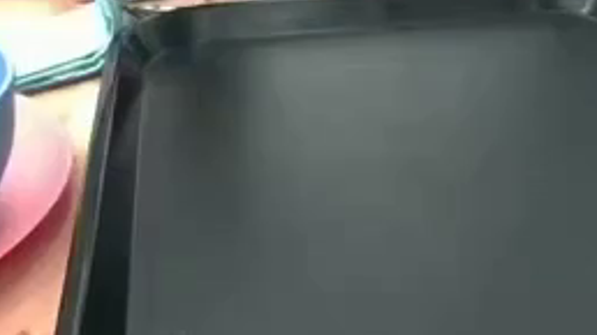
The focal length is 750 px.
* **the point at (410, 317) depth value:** 0.27 metres
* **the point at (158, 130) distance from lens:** 0.40 metres
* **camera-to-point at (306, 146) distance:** 0.38 metres
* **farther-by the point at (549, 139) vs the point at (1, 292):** 0.09 metres
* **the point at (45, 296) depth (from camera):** 0.29 metres
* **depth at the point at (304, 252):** 0.31 metres
